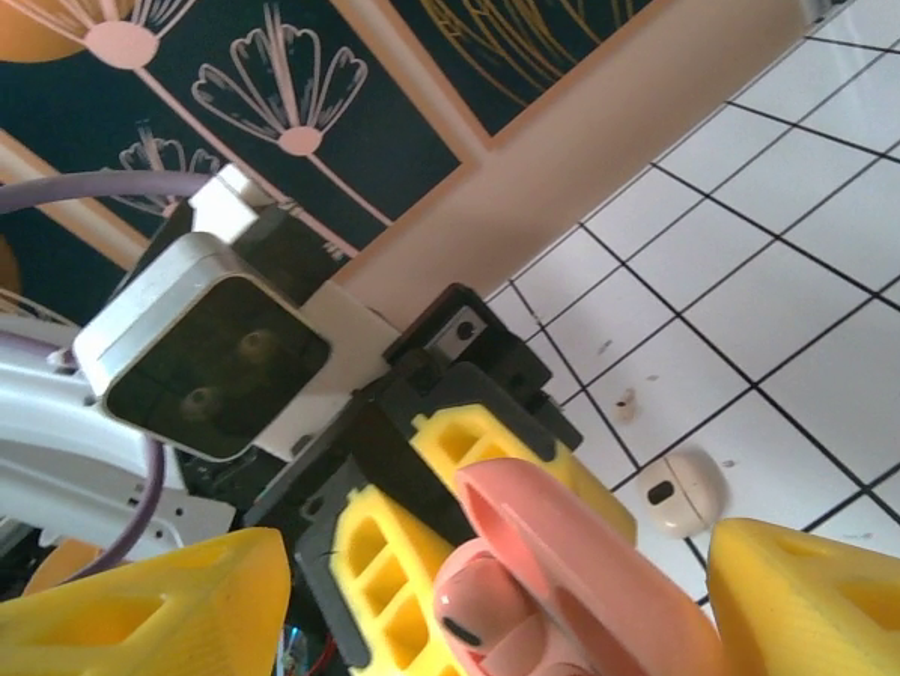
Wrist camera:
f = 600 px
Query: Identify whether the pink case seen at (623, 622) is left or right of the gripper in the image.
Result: right
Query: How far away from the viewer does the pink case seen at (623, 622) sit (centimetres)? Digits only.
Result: 7.9
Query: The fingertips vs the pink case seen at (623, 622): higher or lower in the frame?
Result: higher
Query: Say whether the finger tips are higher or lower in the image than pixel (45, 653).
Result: higher
